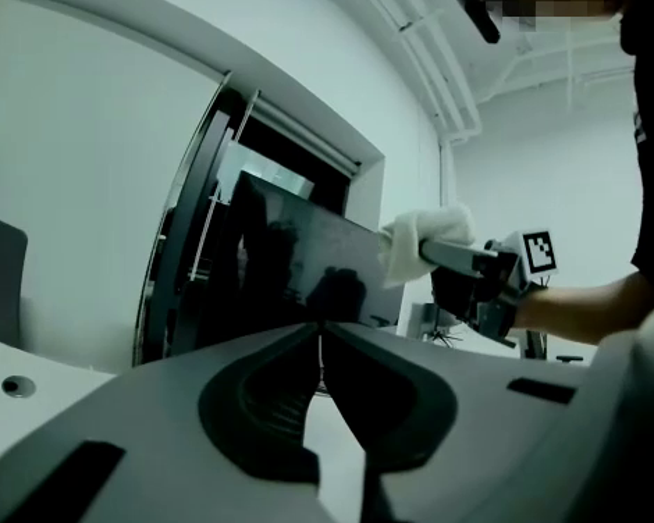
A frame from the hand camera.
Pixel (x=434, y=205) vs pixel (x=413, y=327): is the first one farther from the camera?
Yes.
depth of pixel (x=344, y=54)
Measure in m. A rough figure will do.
0.8 metres.
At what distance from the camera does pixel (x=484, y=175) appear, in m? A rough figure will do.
1.7 metres.
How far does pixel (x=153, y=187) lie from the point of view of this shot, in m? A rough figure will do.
0.5 metres.
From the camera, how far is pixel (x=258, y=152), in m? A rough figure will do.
0.8 metres.
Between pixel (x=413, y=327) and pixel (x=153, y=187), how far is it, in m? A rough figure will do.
1.6 metres.
